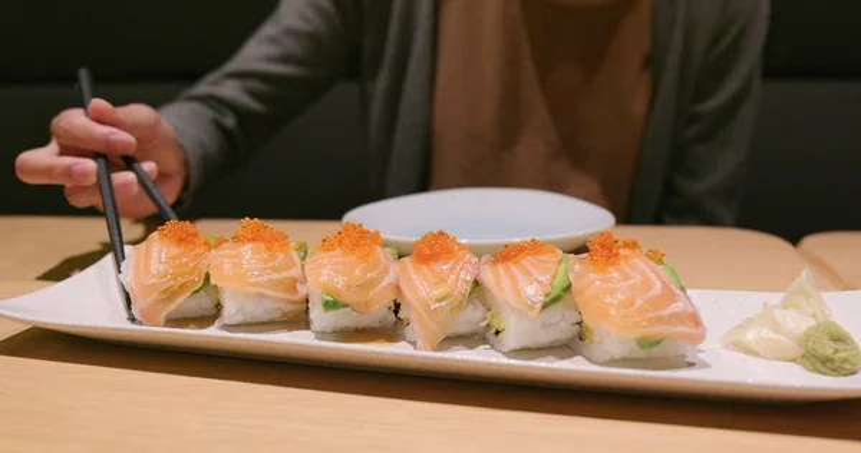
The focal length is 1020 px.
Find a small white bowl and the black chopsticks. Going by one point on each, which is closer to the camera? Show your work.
Small white bowl: pixel (484, 217), depth ≈ 64.1 cm
Black chopsticks: pixel (109, 191), depth ≈ 54.3 cm
Depths: 54.3 < 64.1
Closer to the camera: black chopsticks
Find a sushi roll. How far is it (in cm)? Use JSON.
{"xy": [630, 304], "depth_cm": 41.3}
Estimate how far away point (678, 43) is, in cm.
79.6
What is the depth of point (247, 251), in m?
0.462
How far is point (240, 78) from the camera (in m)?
0.825
